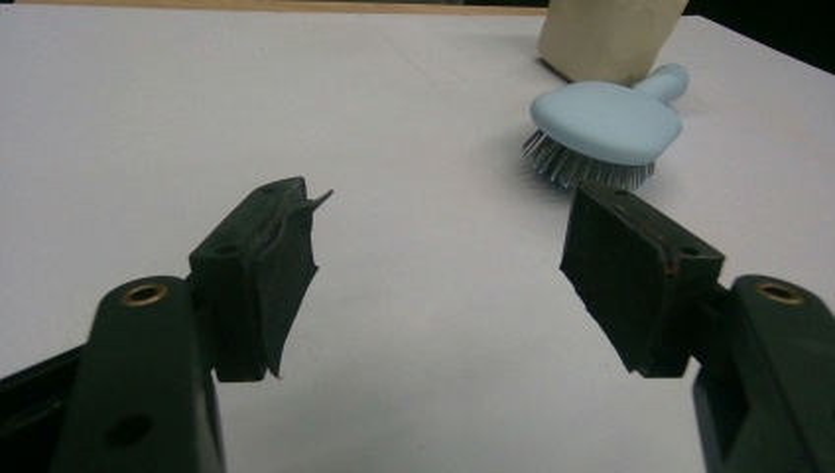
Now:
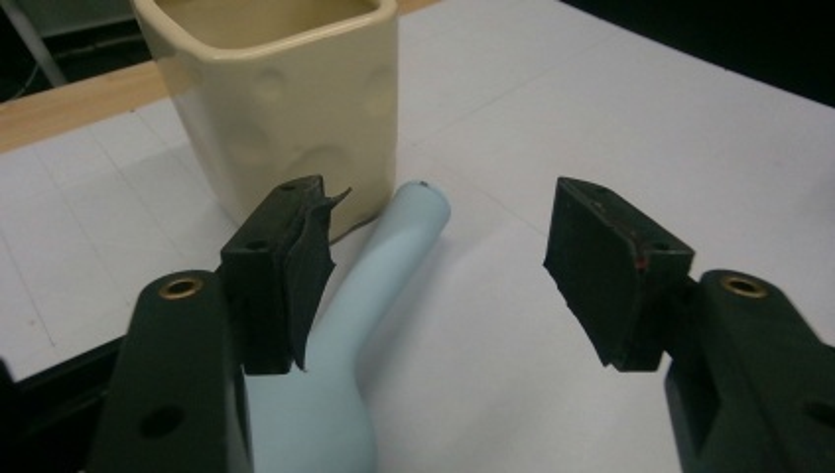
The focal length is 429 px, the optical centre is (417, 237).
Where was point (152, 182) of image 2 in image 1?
[489, 44]
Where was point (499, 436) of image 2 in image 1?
[717, 175]
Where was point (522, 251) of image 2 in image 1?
[724, 125]
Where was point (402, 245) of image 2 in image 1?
[668, 80]
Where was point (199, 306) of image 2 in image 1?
on the gripper
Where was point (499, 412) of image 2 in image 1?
[716, 169]
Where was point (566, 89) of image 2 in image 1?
[749, 76]
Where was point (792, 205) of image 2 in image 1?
out of view
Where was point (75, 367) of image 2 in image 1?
on the gripper
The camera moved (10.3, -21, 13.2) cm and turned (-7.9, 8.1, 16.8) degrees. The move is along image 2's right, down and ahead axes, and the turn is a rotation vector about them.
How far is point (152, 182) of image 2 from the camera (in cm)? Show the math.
Same point in image 1: (489, 44)
Lens distortion: small
Corrected for the turn = (489, 44) rotated by (7.9, -8.1, -16.8) degrees = (360, -35)
Disparity in y = -35 − 182 = -217 px
Pixels from centre = -35 − 237 = -272 px
Depth = (focal length × move down − pixels from centre × move ahead) ÷ disparity = (429 × (-21) − (-272) × 13.2) ÷ (-217) = (-9009 − (-3590.4)) ÷ (-217) = -5418.6 ÷ (-217) = 25.0 cm
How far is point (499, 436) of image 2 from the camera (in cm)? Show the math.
Same point in image 1: (717, 175)
Lens distortion: small
Corrected for the turn = (717, 175) rotated by (7.9, -8.1, -16.8) degrees = (608, 48)
Disparity in y = 48 − 436 = -388 px
Pixels from centre = 48 − 237 = -189 px
Depth = (focal length × move down − pixels from centre × move ahead) ÷ disparity = (429 × (-21) − (-189) × 13.2) ÷ (-388) = (-9009 − (-2494.8)) ÷ (-388) = -6514.2 ÷ (-388) = 16.8 cm
